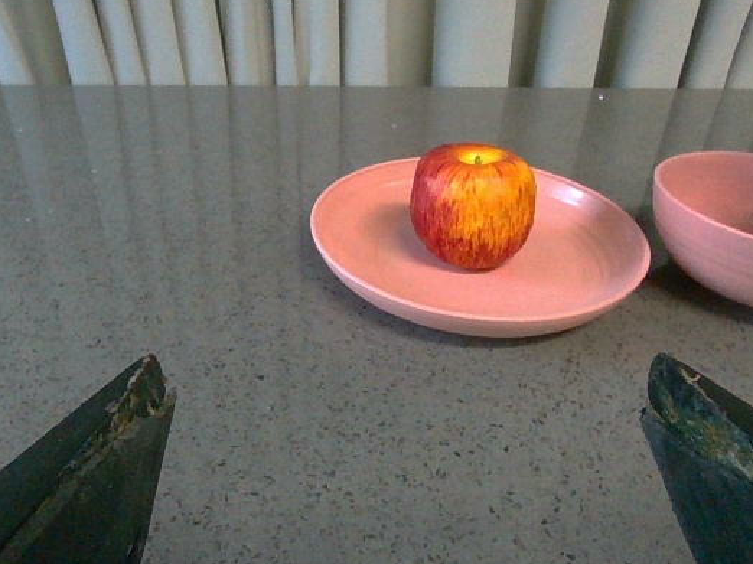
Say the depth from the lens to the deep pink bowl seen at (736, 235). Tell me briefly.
Roughly 26.8 cm from the viewpoint.

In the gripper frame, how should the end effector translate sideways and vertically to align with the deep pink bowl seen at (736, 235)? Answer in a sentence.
It's 17.5 cm right and 6.2 cm down in the gripper's frame.

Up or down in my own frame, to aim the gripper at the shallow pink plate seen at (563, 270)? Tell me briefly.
Shift down.

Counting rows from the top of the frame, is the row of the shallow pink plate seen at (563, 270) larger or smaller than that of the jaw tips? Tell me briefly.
The row number is smaller for the shallow pink plate seen at (563, 270).

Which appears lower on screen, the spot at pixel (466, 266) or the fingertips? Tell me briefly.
In the photo, the fingertips appear lower than the spot at pixel (466, 266).

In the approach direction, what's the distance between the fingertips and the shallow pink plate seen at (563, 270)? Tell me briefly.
Approx. 20.4 cm.

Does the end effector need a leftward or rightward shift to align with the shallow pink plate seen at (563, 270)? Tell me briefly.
Easy: right.

